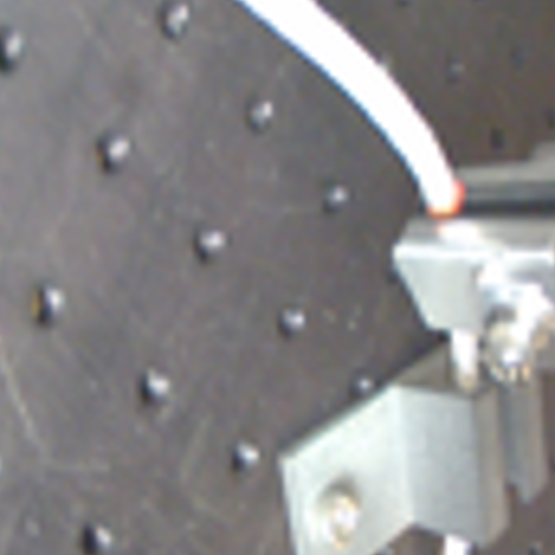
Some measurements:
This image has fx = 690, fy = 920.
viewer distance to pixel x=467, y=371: 16.8 centimetres
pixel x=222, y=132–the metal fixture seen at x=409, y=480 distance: 8.3 centimetres
